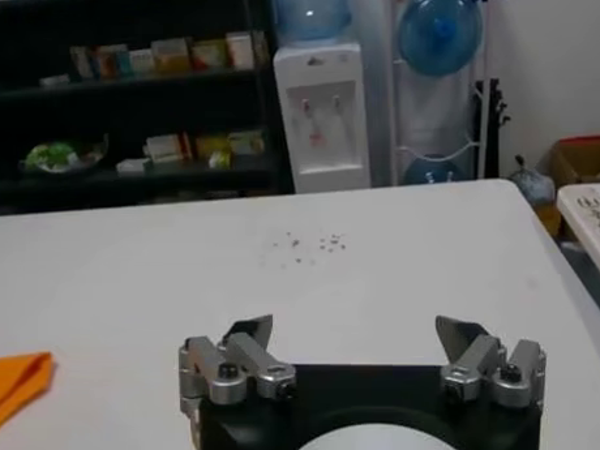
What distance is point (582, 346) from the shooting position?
37.1 centimetres

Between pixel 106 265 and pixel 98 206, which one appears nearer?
pixel 106 265

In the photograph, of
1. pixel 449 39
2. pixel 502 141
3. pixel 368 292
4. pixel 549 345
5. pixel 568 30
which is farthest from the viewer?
pixel 502 141

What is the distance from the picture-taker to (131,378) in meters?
0.440

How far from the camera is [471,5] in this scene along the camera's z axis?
1.294 meters

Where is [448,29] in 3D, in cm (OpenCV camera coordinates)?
(44.1, -58.1, 122.9)

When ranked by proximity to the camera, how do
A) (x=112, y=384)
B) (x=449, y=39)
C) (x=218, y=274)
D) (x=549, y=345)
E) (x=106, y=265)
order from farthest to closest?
(x=449, y=39) → (x=106, y=265) → (x=218, y=274) → (x=112, y=384) → (x=549, y=345)

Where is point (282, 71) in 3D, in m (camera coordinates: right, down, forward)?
(-0.057, -0.524, 1.460)

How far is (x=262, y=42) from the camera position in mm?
1652

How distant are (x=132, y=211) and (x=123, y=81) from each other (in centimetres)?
114.4

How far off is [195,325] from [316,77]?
3.802ft

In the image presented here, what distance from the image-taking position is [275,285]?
531 mm

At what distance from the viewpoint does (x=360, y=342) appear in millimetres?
428

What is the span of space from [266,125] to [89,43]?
888mm

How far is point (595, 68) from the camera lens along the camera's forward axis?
5.475 ft

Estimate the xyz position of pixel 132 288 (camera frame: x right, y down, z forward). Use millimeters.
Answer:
(-216, 83, 574)

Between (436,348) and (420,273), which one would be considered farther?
(420,273)

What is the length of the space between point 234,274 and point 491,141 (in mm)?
1520

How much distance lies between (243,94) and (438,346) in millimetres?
1679

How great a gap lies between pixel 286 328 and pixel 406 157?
146.6cm

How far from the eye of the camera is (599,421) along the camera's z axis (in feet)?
1.018

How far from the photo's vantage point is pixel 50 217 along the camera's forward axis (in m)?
0.804

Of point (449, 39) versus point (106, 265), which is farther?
point (449, 39)
